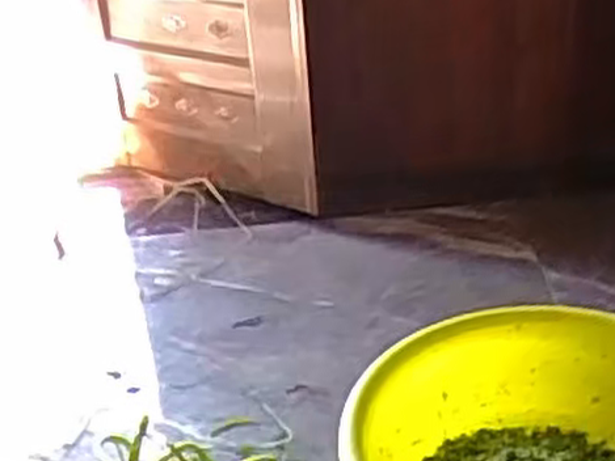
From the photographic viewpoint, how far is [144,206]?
2383mm

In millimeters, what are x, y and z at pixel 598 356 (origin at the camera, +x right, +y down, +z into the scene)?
(299, 130, 1039)

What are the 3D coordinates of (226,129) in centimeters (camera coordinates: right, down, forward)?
(-18.9, -23.5, 234.5)

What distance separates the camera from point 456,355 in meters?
1.02

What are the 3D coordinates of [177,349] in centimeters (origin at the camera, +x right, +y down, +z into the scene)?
(-22.8, 20.8, 174.7)

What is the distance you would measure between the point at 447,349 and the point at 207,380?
2.216 feet

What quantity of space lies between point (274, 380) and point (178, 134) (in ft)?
3.01

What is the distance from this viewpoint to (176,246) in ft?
6.86

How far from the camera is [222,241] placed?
2.16 metres

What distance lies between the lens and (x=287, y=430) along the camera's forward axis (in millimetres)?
1489

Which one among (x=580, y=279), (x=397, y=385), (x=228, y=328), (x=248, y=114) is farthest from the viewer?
(x=248, y=114)

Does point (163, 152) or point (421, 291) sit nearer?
point (421, 291)

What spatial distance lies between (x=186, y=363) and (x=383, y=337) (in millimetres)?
352

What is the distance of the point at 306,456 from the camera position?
1426mm

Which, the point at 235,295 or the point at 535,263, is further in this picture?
the point at 535,263

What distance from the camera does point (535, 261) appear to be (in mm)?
2067

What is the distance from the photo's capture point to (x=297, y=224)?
87.54 inches

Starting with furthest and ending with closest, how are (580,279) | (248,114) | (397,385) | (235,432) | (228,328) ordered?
(248,114) → (580,279) → (228,328) → (235,432) → (397,385)

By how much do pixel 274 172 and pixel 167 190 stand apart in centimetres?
28.0

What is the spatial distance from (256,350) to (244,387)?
0.343 ft

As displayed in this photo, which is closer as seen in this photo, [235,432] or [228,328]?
[235,432]

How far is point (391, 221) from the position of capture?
90.18 inches

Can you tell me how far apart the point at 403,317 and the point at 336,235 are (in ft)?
1.15
